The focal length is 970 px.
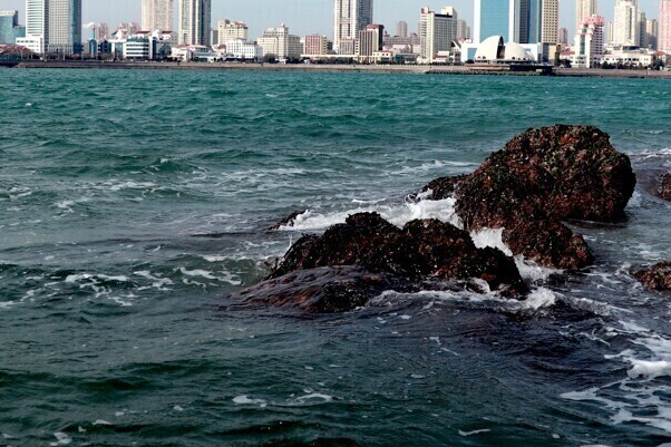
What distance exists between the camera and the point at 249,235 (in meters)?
14.7

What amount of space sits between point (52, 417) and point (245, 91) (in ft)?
238

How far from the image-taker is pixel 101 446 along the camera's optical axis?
22.3 ft

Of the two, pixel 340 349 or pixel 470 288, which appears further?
pixel 470 288

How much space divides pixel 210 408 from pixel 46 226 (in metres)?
9.23

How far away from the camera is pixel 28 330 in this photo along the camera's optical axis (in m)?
9.68

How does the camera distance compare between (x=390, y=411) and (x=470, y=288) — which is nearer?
(x=390, y=411)

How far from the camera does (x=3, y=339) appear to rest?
30.7ft

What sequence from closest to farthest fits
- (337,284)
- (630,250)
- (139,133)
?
(337,284)
(630,250)
(139,133)

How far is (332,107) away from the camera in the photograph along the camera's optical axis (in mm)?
53182

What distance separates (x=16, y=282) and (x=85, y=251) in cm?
195

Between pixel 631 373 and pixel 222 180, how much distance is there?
15.1 m

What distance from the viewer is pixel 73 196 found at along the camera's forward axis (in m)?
19.1

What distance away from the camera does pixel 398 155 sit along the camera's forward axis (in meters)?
27.7

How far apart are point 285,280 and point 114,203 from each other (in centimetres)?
826

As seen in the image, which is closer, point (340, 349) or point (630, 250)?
point (340, 349)

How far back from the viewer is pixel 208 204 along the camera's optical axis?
18.3 metres

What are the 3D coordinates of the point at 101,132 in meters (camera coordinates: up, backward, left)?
(3.23, -34.54, 8.19)

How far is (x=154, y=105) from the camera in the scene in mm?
53770

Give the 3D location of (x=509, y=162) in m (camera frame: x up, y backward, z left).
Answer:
(1.03, -16.27, -2.94)

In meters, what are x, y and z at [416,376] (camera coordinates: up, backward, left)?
(-1.22, -7.93, -0.65)

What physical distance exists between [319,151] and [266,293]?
18.2 m

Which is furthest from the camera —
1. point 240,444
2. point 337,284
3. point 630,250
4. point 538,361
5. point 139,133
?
point 139,133
